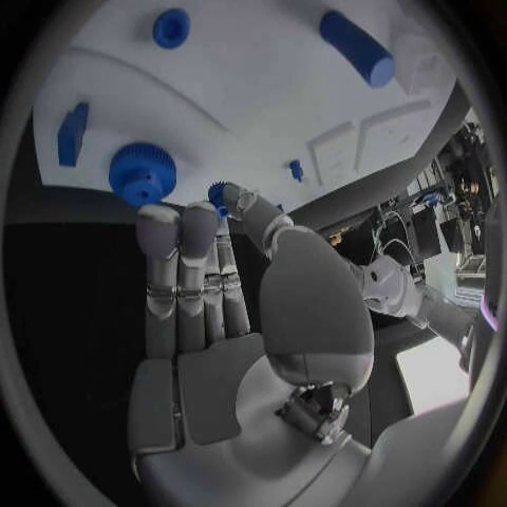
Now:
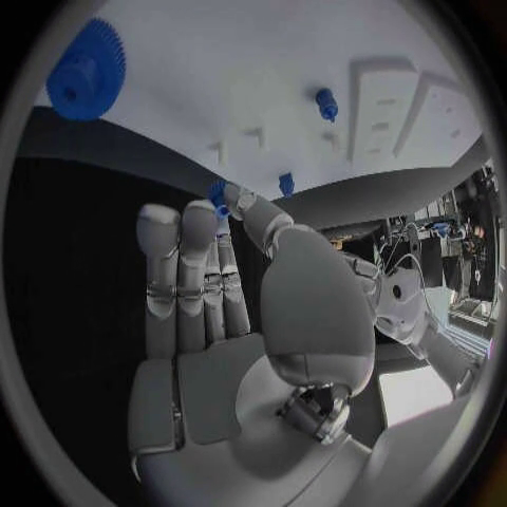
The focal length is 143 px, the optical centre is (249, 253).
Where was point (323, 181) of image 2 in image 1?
[305, 202]
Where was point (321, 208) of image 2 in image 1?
[310, 217]
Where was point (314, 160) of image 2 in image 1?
[294, 193]
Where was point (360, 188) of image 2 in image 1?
[338, 196]
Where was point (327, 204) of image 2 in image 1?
[315, 213]
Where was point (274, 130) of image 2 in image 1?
[264, 187]
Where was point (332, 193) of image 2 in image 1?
[315, 206]
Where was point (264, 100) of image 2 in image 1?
[256, 176]
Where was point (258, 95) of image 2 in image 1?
[252, 175]
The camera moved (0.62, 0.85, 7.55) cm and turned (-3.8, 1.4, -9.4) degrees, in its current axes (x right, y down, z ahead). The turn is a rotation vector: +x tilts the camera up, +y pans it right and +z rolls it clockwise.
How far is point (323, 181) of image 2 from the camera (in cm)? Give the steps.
Match in image 1: (305, 202)
Lens distortion: too large to triangulate
Estimated depth ≈ 20.2 cm
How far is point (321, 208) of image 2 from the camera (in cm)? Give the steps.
Match in image 1: (310, 217)
Lens distortion: too large to triangulate
Estimated depth ≈ 33.6 cm
